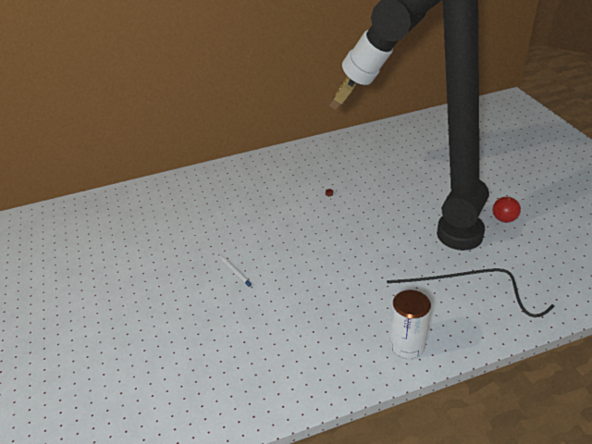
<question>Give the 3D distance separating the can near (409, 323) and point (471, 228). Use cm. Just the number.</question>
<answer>35.7</answer>
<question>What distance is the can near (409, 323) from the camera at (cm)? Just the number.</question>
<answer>98.0</answer>
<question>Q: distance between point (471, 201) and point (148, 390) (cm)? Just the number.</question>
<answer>73.1</answer>
